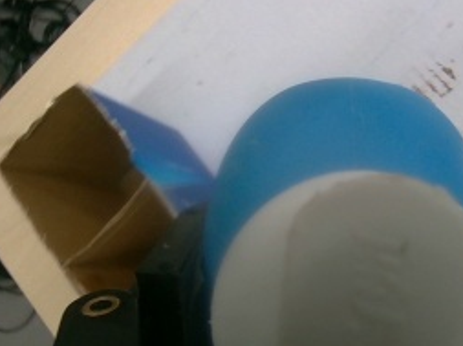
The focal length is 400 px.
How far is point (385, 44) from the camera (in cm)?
41.0
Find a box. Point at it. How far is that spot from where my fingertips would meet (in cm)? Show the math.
Where the fingertips would meet: at (325, 242), depth ≈ 11.4 cm
Box: at (103, 171), depth ≈ 42.0 cm
Ahead = object depth − fingertip depth = 42.0 − 11.4 = 30.6 cm
Right of the fingertips ≈ -20.9 cm
Down from the fingertips ≈ -5.5 cm
Distance = √(ahead² + right² + down²) = √(30.6² + (-20.9)² + (-5.5)²) = 37.5 cm
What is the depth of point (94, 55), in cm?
48.7
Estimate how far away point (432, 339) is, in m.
0.062
